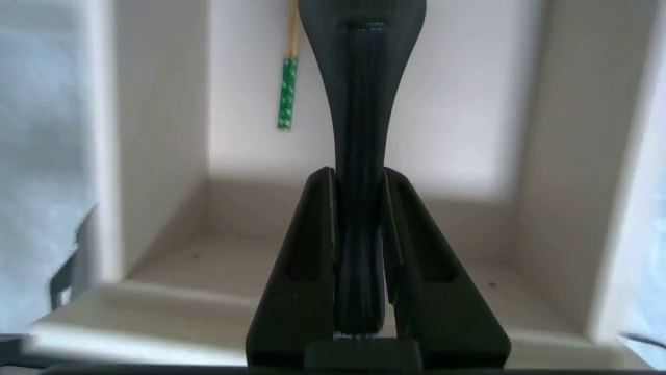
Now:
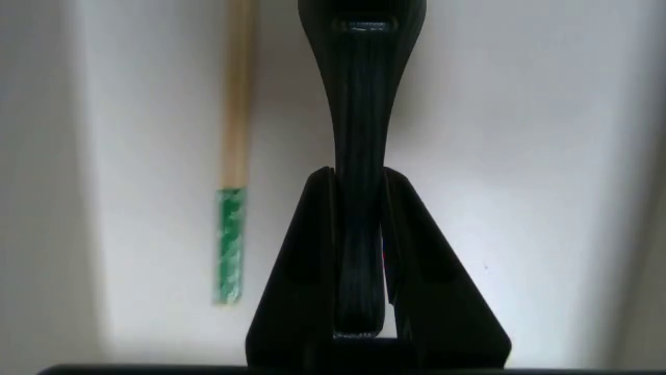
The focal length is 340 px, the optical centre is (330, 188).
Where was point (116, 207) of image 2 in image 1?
[224, 67]
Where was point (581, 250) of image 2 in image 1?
[503, 102]
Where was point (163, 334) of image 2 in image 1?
[243, 153]
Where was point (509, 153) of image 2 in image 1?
[456, 38]
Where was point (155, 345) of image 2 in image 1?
[237, 161]
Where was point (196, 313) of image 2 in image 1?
[264, 138]
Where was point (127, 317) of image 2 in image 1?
[223, 140]
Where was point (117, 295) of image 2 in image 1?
[218, 125]
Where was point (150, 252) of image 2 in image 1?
[241, 96]
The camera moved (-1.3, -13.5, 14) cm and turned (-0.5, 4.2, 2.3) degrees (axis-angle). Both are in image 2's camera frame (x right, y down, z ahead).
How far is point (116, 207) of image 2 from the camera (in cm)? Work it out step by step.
Match in image 1: (224, 67)
Lens distortion: small
Corrected for the turn = (224, 67) rotated by (0.5, -4.2, -2.3) degrees = (191, 65)
Parallax in y = 65 − 207 = -142 px
Pixels from centre = 65 − 188 = -123 px
Depth = (focal length × move down − pixels from centre × move ahead) ÷ parallax = (340 × (-13.5) − (-123) × 14) ÷ (-142) = (-4590 − (-1722)) ÷ (-142) = -2868 ÷ (-142) = 20.2 cm
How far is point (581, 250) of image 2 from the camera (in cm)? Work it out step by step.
Match in image 1: (503, 102)
Lens distortion: small
Corrected for the turn = (503, 102) rotated by (0.5, -4.2, -2.3) degrees = (470, 96)
Parallax in y = 96 − 250 = -154 px
Pixels from centre = 96 − 188 = -92 px
Depth = (focal length × move down − pixels from centre × move ahead) ÷ parallax = (340 × (-13.5) − (-92) × 14) ÷ (-154) = (-4590 − (-1288)) ÷ (-154) = -3302 ÷ (-154) = 21.4 cm
